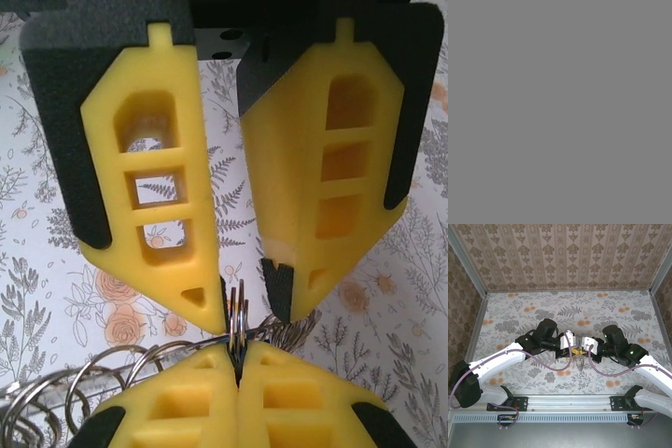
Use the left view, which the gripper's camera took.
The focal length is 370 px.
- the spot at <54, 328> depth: 27.0 centimeters
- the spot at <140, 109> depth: 6.8 centimeters
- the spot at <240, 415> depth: 6.1 centimeters
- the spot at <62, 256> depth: 29.6 centimeters
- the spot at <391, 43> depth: 6.8 centimeters
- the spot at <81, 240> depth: 7.0 centimeters
